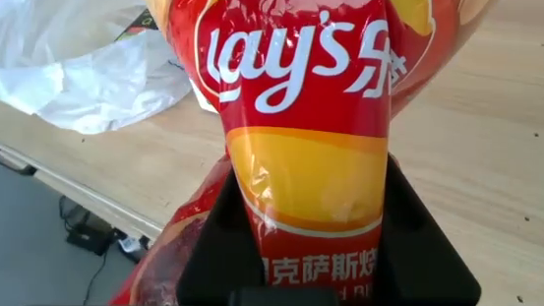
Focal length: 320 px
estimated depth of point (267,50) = 63 mm.
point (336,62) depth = 61 mm.
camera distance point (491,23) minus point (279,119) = 304 mm.
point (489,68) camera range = 328 mm.
